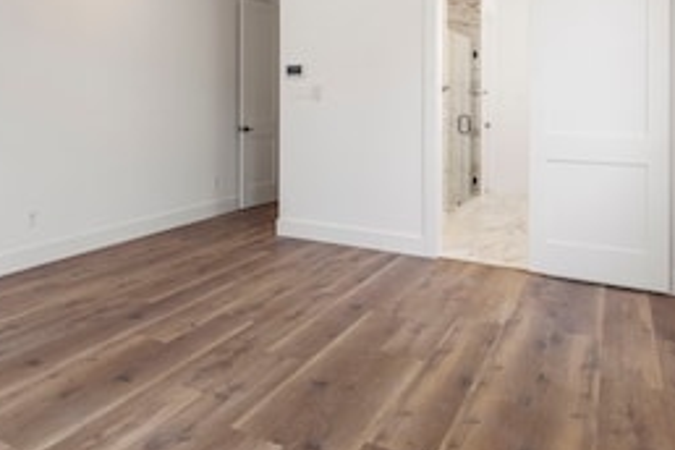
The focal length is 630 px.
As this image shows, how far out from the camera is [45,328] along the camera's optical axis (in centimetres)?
326

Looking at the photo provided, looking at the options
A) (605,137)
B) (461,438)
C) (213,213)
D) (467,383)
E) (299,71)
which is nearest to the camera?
(461,438)

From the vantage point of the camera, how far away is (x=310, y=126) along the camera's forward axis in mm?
5619

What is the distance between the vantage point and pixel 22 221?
14.1 ft

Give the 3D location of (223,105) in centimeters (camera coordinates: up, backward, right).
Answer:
(129, -653, -126)

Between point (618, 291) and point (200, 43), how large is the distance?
4115 millimetres

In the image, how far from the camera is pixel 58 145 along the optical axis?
4544mm

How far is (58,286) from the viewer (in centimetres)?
399

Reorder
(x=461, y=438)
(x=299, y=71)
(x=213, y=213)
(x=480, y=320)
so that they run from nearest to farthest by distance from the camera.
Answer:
(x=461, y=438) < (x=480, y=320) < (x=299, y=71) < (x=213, y=213)

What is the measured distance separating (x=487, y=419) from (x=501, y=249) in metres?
3.09

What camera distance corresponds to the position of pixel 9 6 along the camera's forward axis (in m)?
3.94

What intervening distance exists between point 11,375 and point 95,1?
3256 mm

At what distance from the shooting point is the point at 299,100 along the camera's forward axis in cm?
562

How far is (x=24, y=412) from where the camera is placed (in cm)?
240

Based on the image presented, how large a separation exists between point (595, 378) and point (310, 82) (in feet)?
10.9

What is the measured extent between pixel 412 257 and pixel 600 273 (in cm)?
126

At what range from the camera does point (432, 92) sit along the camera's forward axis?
510 centimetres

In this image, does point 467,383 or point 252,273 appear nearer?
point 467,383

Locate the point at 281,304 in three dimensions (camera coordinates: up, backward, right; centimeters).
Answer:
(-46, -392, -39)

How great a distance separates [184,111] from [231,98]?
2.67 feet

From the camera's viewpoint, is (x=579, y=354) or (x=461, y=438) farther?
(x=579, y=354)

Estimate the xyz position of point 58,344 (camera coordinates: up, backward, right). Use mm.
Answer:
(-595, -3076, -1430)
